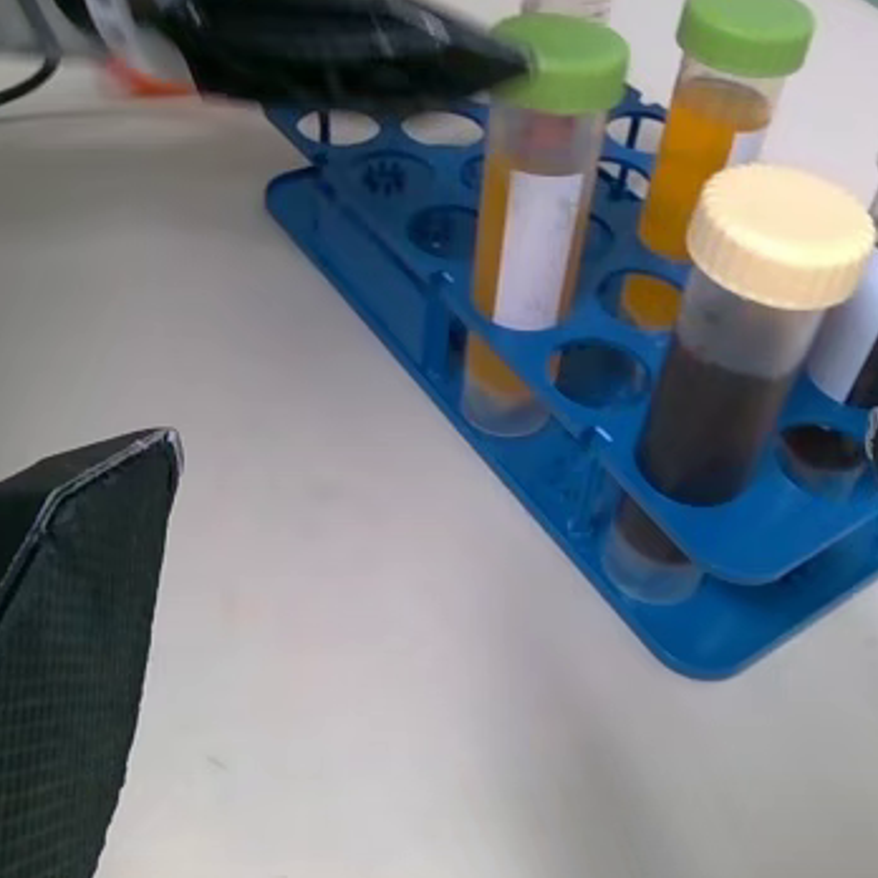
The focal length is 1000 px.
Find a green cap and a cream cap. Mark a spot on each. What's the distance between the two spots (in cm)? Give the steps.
Green cap: pixel (737, 26), depth ~ 25.1 cm
Cream cap: pixel (783, 238), depth ~ 18.4 cm
Gap across the image ~ 6.5 cm
Depth gap = 25.1 - 18.4 = 6.7 cm
Distance = sqrt(gap across the image**2 + depth gap**2) = sqrt(6.5**2 + 6.7**2) = 9.3 cm
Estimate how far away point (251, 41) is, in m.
0.22
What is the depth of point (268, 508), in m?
0.27
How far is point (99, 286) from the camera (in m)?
0.33
